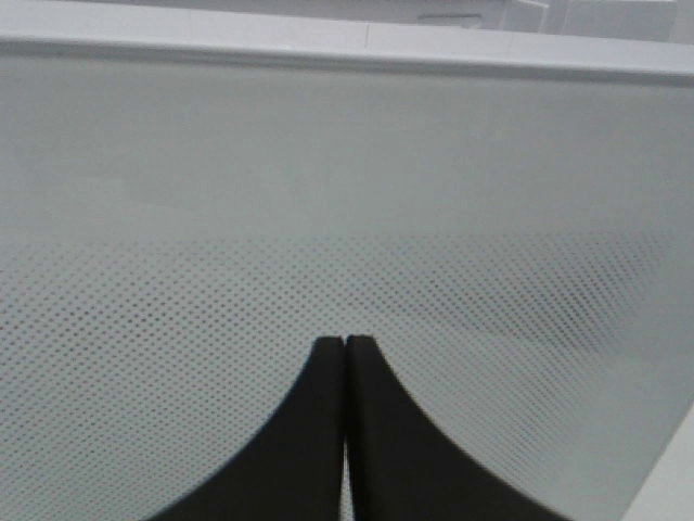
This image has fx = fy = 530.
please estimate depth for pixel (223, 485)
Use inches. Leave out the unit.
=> 2.6
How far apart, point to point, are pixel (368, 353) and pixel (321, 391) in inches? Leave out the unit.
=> 0.7
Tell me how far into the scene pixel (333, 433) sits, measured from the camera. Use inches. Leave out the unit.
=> 3.1
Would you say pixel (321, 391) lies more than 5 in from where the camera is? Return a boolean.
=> False
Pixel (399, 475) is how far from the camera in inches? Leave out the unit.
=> 2.7
